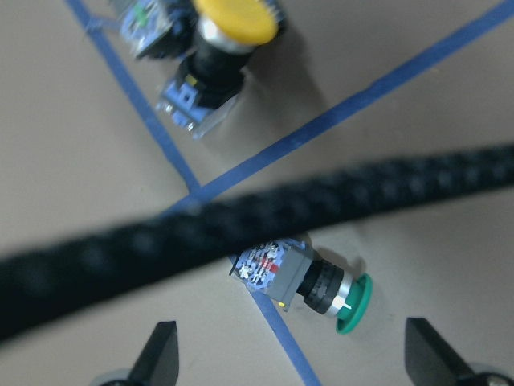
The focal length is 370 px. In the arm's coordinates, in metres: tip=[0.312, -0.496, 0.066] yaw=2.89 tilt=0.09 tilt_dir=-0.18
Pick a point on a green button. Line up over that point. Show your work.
Green button: pixel (308, 281)
Going straight down, the gripper lands at: (290, 285)
Error right in the picture ≈ 0.010 m
Error up in the picture ≈ 0.002 m
Picture right, in the arm's axes = (cos(yaw), sin(yaw)) = (cos(2.89), sin(2.89)) = (-0.969, 0.249)
Picture up, in the arm's axes = (-sin(yaw), cos(yaw)) = (-0.249, -0.969)
Move = error right × picture right + error up × picture up = 0.010 × (-0.969, 0.249) + 0.002 × (-0.249, -0.969) = (-0.010, 0.001) m
New position = tip + move = (0.312, -0.496) + (-0.010, 0.001) = (0.302, -0.495) m
Distance to move = √((-0.010)² + 0.001²) = 0.010 m
Lined up before the move (within 0.02 m)? 0.010 < 0.02, so yes
